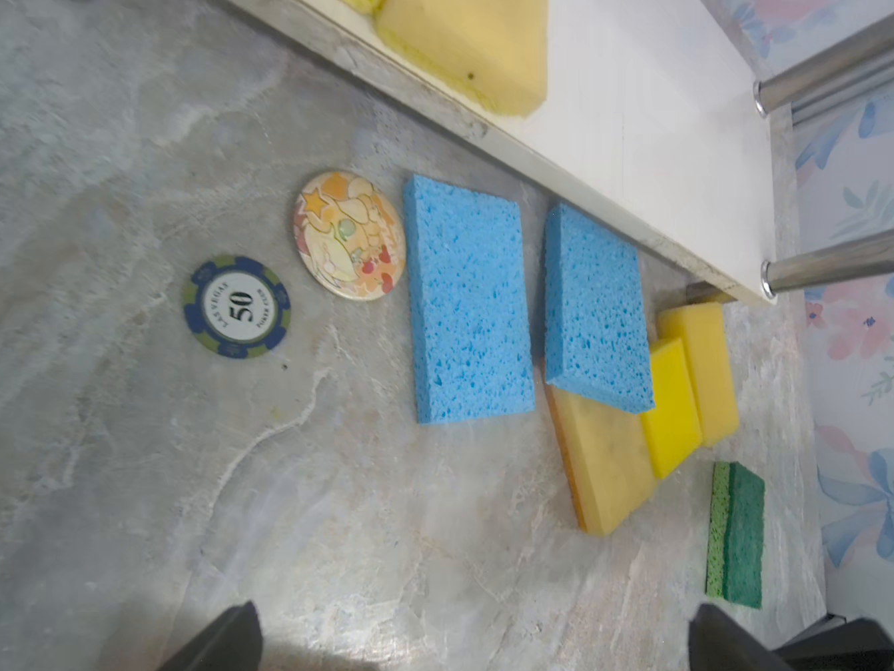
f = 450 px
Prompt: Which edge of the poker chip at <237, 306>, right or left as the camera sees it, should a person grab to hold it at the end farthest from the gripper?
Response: left

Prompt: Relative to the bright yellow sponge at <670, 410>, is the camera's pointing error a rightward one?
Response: no

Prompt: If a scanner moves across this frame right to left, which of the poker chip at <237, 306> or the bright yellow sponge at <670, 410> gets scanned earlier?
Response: the bright yellow sponge

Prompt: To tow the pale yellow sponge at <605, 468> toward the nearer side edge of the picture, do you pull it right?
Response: yes

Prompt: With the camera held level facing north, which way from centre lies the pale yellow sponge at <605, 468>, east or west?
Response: east

